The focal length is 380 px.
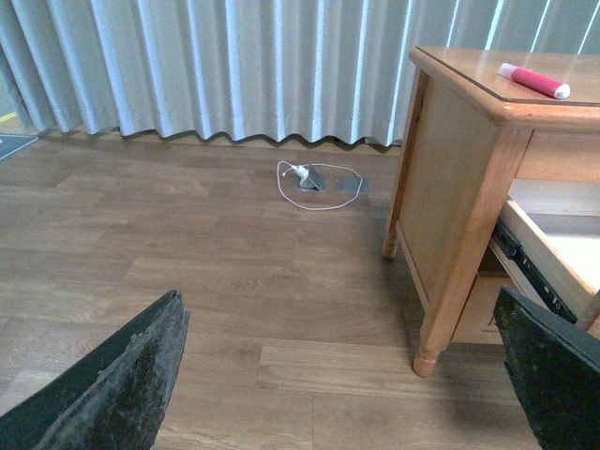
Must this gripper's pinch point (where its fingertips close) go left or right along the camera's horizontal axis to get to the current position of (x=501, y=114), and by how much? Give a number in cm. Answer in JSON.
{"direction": "right", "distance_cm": 20.3}

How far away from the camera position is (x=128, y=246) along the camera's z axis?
39.25 inches

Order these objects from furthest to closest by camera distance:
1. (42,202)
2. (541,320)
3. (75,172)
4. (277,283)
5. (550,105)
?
1. (75,172)
2. (42,202)
3. (277,283)
4. (550,105)
5. (541,320)

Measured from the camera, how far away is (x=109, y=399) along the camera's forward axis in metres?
0.066

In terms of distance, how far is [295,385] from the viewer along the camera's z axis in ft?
2.204

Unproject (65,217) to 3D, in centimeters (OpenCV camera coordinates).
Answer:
(-68.8, -3.6, 108.8)

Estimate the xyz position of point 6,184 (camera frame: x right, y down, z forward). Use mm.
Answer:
(-973, -152, 1228)

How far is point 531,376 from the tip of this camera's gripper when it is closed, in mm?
48

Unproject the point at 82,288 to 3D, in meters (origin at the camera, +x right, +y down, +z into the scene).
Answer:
(-0.502, 0.134, 0.860)

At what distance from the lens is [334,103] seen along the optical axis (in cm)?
154.1

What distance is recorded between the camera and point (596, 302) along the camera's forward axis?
12.96 inches

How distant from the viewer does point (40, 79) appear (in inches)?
56.11

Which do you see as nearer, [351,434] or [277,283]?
[351,434]

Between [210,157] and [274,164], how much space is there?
0.257 m

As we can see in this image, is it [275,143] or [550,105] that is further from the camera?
[275,143]

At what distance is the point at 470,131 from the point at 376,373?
0.457 m

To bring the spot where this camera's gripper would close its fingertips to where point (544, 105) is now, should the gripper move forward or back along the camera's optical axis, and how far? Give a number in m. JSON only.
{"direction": "forward", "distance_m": 0.289}

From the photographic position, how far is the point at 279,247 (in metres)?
1.020

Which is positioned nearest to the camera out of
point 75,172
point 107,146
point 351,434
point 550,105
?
point 550,105

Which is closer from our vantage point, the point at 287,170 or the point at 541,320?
the point at 541,320

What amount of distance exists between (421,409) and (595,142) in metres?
0.481

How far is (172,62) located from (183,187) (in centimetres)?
54.1

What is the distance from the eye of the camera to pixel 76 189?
1223mm

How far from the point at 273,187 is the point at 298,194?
0.316 ft

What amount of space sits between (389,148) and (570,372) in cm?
163.3

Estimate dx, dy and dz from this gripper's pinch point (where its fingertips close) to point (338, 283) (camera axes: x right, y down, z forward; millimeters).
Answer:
(85, 111, 810)

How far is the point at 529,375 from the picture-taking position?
85mm
